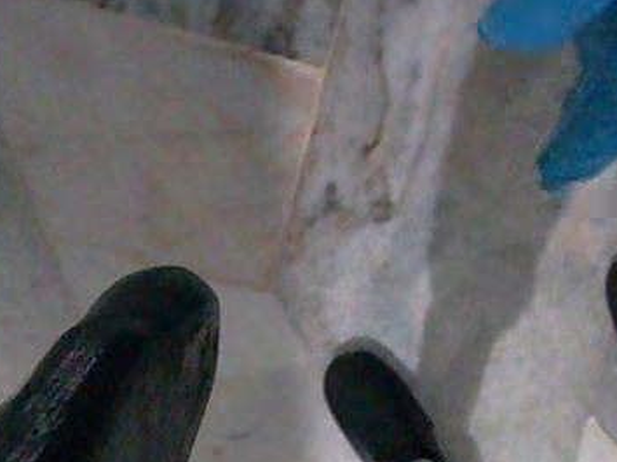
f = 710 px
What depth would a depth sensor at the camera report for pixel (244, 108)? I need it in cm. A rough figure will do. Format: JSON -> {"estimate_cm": 64}
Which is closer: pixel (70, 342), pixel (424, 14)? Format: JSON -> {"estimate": "pixel (70, 342)"}
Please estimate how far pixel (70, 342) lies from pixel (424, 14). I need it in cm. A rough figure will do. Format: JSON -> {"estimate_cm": 60}
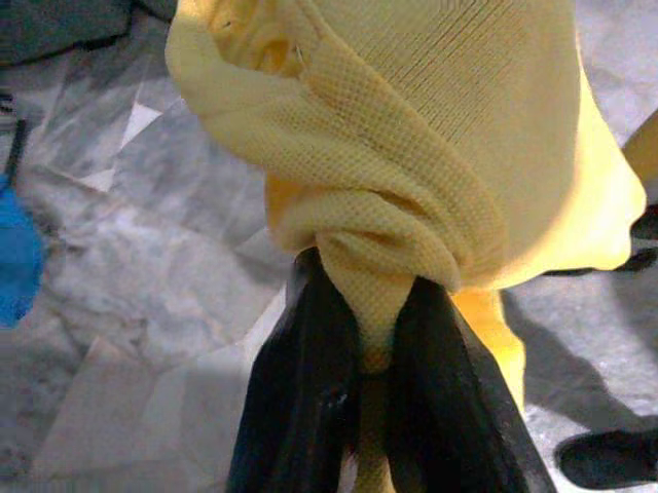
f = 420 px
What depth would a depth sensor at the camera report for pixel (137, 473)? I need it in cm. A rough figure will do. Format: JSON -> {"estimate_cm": 83}
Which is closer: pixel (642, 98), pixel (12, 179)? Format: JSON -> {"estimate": "pixel (642, 98)"}
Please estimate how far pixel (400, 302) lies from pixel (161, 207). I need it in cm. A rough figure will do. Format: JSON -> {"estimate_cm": 99}
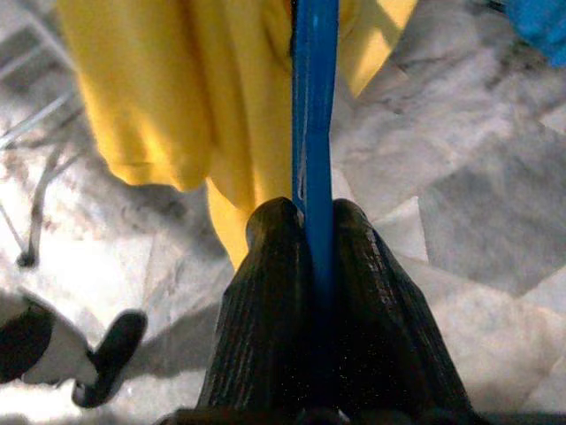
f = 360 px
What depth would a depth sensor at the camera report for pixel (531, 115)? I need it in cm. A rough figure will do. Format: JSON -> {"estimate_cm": 94}
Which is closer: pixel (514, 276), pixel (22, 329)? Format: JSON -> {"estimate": "pixel (22, 329)"}
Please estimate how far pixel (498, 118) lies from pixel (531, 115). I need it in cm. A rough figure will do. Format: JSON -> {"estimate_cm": 9}
